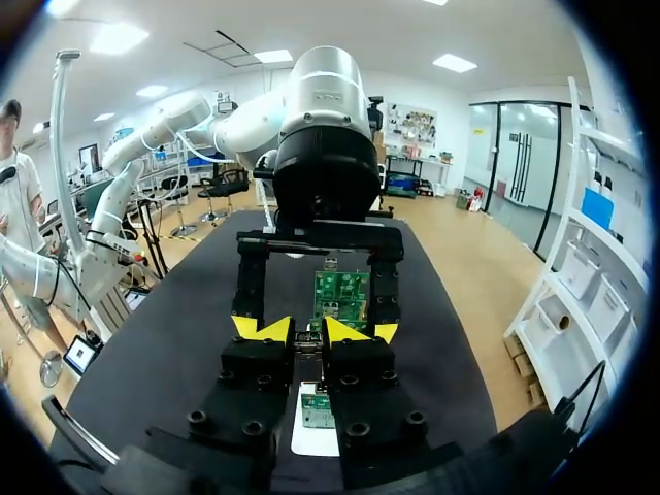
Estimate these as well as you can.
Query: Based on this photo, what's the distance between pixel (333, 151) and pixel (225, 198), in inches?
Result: 152.0 in
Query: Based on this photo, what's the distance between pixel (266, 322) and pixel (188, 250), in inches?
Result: 84.1 in
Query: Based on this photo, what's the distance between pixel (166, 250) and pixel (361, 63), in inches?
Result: 171.4 in
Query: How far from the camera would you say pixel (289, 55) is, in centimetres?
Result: 274.6 cm
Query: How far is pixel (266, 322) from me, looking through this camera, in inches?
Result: 14.4 in
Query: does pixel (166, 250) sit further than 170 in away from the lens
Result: nope
